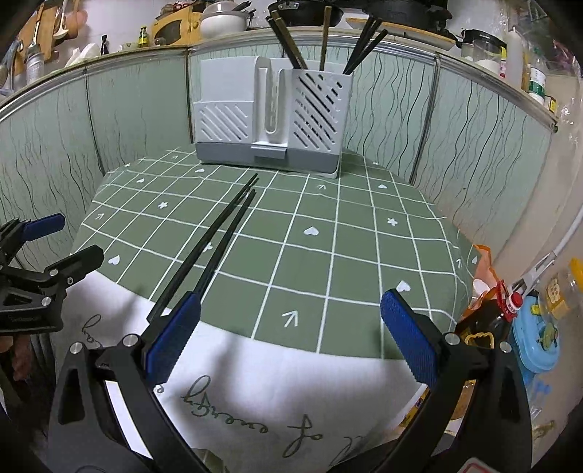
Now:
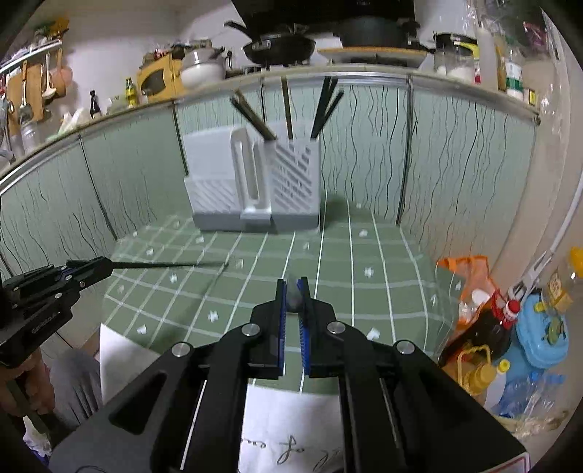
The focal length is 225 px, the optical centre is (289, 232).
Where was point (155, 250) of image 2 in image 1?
[146, 179]
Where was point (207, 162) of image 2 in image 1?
[223, 87]
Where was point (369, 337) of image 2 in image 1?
[398, 289]
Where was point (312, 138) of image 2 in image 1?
[345, 74]
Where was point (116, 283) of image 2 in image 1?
[96, 210]
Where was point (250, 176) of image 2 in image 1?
[270, 104]
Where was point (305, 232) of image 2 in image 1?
[320, 174]
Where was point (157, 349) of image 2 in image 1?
[127, 285]
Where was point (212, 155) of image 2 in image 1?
[230, 80]
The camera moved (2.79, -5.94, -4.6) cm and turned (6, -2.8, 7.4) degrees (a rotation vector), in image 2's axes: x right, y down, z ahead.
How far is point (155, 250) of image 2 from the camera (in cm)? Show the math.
In image 1: (146, 179)
Lens distortion: too large to triangulate
Depth by eye ~ 38.0 cm
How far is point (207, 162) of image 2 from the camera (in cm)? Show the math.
In image 1: (223, 87)
Lens distortion: too large to triangulate
Depth by eye ~ 36.1 cm
